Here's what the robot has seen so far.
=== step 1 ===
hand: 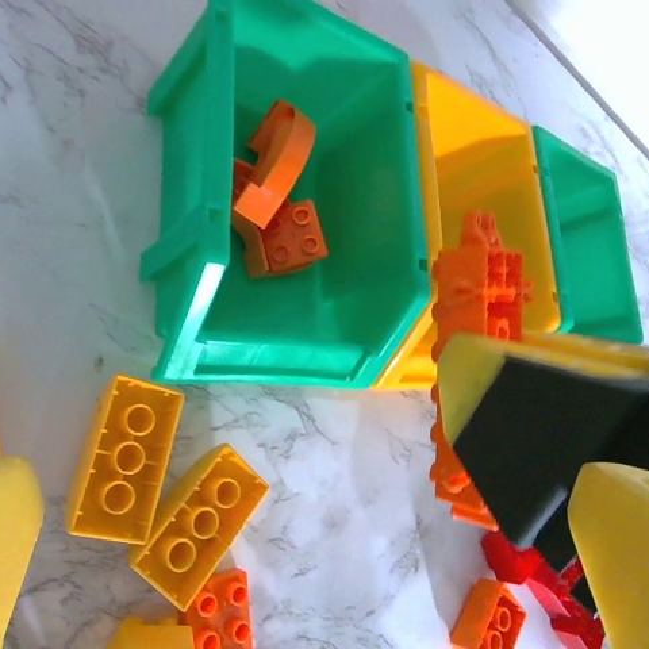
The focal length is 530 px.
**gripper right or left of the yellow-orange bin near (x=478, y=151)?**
left

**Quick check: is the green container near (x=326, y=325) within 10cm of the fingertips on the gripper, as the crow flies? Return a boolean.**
false

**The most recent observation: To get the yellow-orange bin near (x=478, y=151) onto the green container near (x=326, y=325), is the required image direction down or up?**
down

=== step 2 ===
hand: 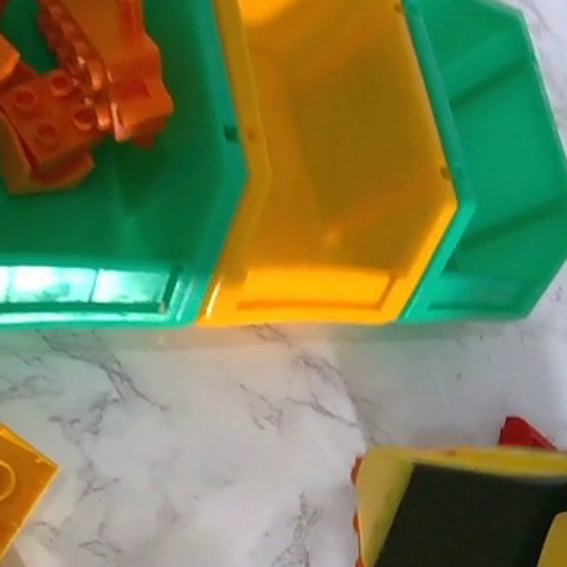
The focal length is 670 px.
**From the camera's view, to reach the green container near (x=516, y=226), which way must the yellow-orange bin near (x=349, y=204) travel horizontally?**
right

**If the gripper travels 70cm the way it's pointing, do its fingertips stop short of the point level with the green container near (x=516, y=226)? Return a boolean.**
false

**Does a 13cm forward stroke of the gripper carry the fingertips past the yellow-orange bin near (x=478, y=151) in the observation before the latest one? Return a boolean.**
false

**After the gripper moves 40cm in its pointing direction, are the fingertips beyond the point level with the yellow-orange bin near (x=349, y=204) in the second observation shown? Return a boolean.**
true

